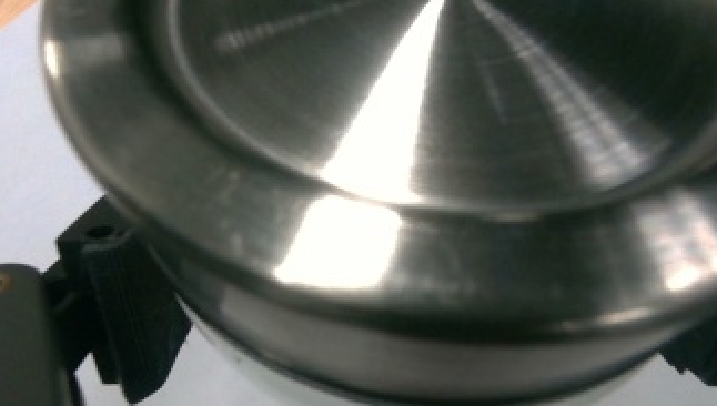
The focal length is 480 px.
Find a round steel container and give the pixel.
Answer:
(427, 160)

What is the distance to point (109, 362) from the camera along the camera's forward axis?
82mm

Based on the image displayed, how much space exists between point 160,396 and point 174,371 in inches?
0.42

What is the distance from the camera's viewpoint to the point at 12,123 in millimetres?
284

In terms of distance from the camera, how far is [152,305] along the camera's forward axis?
0.268 feet

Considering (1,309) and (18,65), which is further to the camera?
(18,65)

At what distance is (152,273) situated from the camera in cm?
8.2

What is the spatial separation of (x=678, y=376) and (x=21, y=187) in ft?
1.081

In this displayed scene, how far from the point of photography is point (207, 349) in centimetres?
21.0

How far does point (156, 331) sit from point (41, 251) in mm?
197

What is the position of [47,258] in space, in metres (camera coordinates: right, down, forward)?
(-0.151, 0.027, 0.237)

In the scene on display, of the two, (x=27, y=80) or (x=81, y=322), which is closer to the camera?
(x=81, y=322)

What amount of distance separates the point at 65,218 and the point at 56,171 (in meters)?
0.033

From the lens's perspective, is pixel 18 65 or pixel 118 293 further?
pixel 18 65

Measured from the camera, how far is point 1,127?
282mm

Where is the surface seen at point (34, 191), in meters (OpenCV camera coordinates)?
(-0.171, -0.006, 0.258)

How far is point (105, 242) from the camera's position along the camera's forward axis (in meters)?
0.074

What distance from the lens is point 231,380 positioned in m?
0.202
